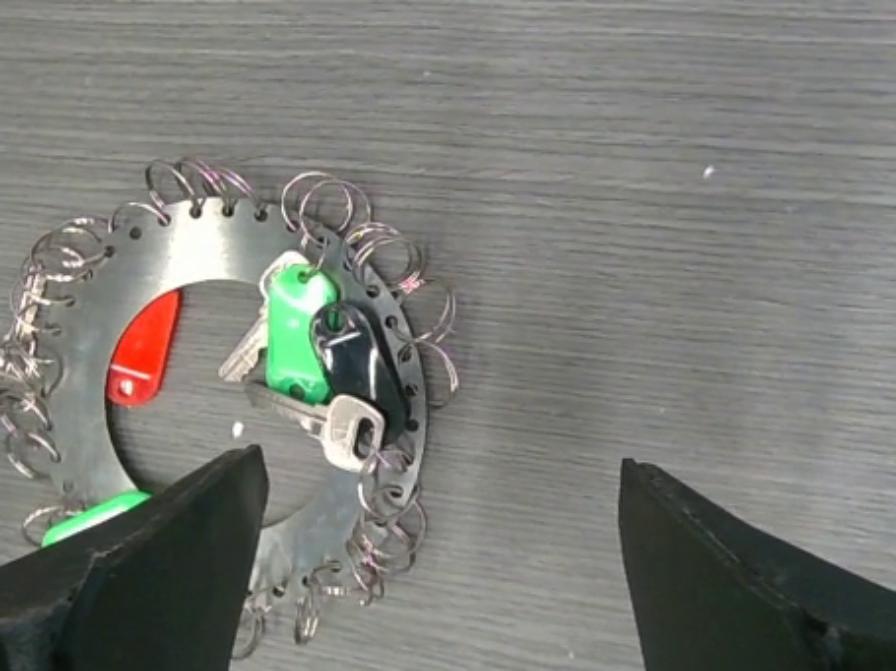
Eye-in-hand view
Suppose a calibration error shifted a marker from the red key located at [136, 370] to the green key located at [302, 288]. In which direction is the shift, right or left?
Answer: right
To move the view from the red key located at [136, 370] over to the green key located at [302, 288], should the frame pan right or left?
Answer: right
